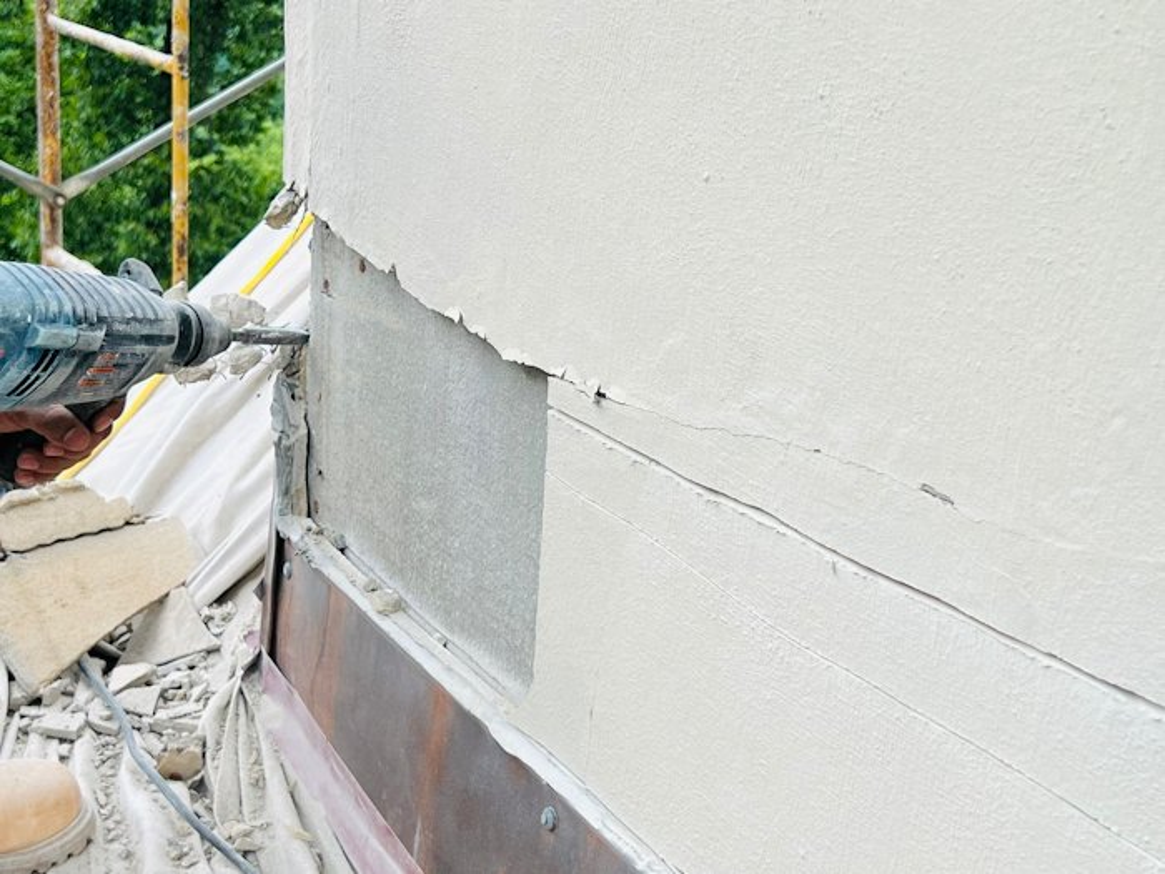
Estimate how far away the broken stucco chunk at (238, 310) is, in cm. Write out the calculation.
Endpoints: (210, 309), (266, 309)
Actual span ≈ 12.3 cm
Span in the image = 266 − 210 = 56 px
Focal length ≈ 1210 px
Distance = focal length × actual span / span in the image = 1210 × 12.3 / 56 = 265.8 cm
